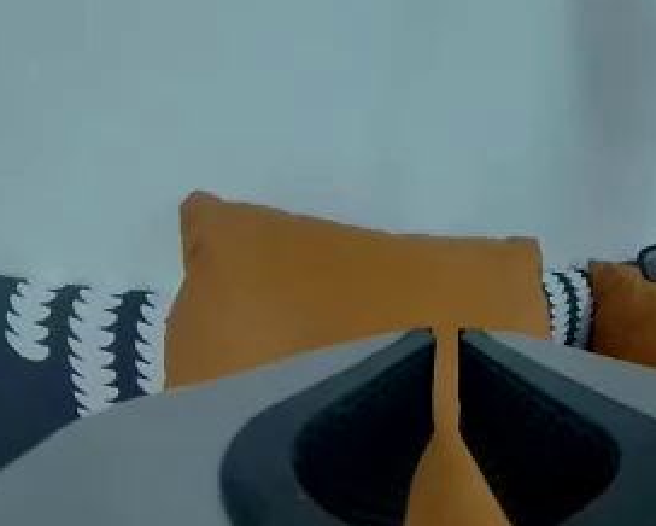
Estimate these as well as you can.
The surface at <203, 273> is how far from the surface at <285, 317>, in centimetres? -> ~7.6 cm
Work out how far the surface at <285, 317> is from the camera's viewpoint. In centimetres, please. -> Maybe 31.2 cm.
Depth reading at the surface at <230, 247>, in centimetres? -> I'd estimate 32.6 cm.
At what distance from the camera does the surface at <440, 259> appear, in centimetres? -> Roughly 36.1 cm from the viewpoint.
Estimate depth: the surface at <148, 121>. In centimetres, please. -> About 33.2 cm.
